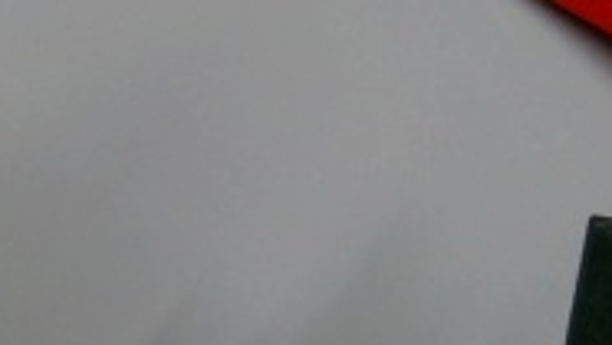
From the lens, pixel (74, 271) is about 143 mm away.
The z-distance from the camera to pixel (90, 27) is 179 mm.
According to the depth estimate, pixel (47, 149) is 159 mm from the camera.
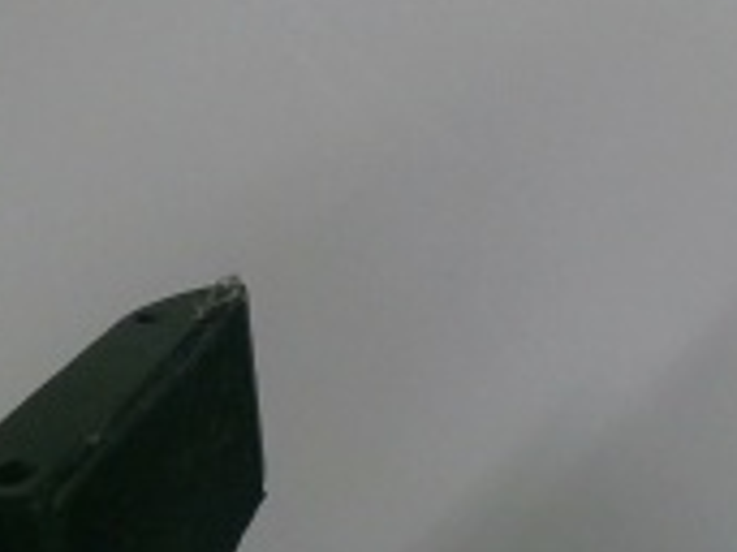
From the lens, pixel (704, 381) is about 144 mm away.
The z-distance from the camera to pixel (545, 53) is 187 mm.
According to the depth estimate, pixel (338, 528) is 147 mm from the camera.
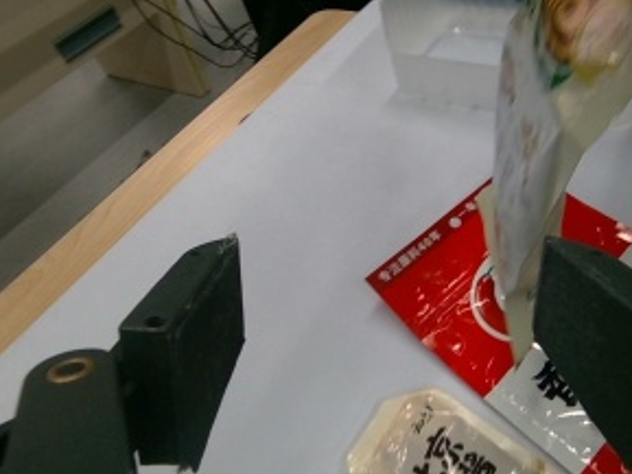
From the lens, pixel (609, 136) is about 372 mm away.
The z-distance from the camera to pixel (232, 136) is 482 mm.
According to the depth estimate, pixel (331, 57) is 542 mm from the camera.
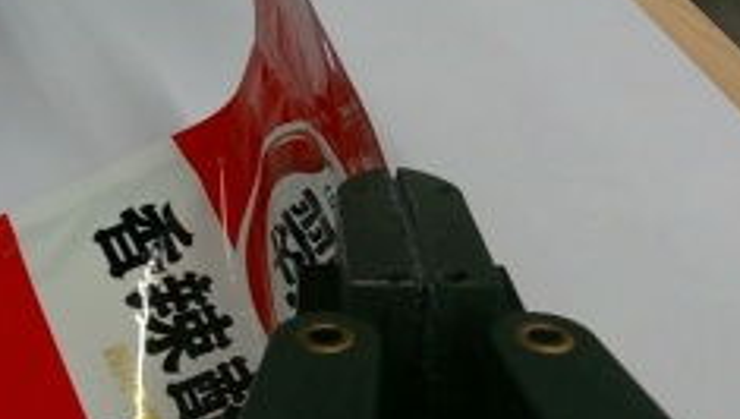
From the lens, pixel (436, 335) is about 84 mm away.
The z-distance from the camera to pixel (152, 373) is 204 mm.
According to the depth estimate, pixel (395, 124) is 297 mm from the camera.
